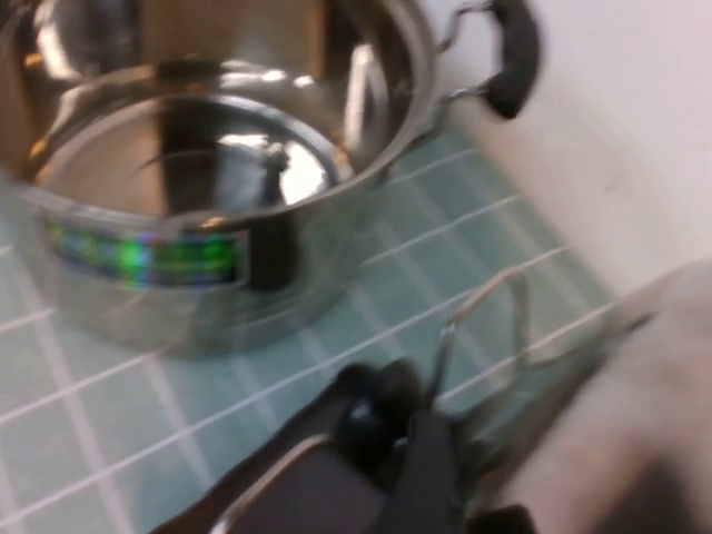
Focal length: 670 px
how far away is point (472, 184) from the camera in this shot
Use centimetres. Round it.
46 centimetres or so.
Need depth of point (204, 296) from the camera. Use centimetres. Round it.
31 centimetres.
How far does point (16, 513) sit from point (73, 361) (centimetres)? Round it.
I'd say 8 centimetres.
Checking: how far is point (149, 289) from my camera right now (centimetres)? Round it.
Roughly 30 centimetres.
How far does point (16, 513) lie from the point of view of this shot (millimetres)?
The camera is 302 millimetres from point (16, 513).
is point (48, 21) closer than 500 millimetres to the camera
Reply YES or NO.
YES
